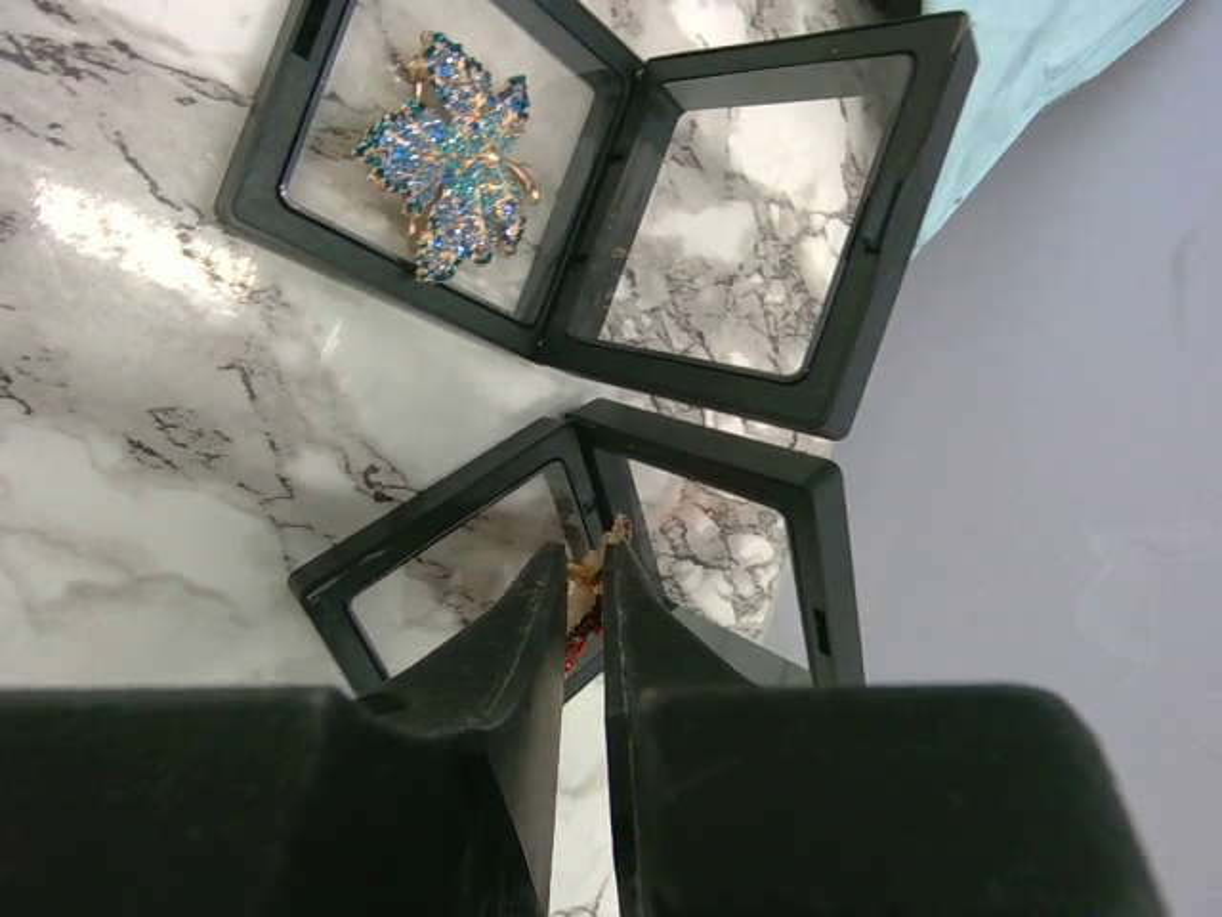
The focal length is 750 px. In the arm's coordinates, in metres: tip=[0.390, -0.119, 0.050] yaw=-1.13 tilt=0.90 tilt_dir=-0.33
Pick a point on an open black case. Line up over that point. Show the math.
Open black case: at (825, 575)
Going straight down, the gripper lands at: (486, 516)
Offset right in the picture ≈ 0.020 m
Offset up in the picture ≈ 0.004 m
Picture right, in the arm's axes = (cos(yaw), sin(yaw)) = (cos(-1.13), sin(-1.13)) = (0.427, -0.904)
Picture up, in the arm's axes = (-sin(yaw), cos(yaw)) = (0.904, 0.427)
Move = offset right × picture right + offset up × picture up = 0.020 × (0.427, -0.904) + 0.004 × (0.904, 0.427) = (0.012, -0.016) m
Goal = tip + move = (0.390, -0.119) + (0.012, -0.016) = (0.402, -0.135) m
Length of the move = √(0.012² + (-0.016)²) = 0.02000 m
Lined up before the move (within 0.02 m)? 0.02000 ≥ 0.02, so no
